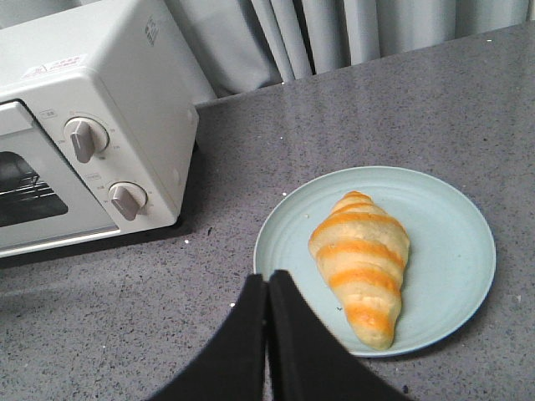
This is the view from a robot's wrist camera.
In this image, the bread @ x=359, y=246 sits on the gripper's right.
In this image, the pale green plate @ x=452, y=259 sits on the gripper's right.
In the pointing direction, the distance still to close between the jaws and the bread @ x=359, y=246 is 19cm.
The along-axis distance from the fingertips to the pale green plate @ x=452, y=259 works out to 20cm.
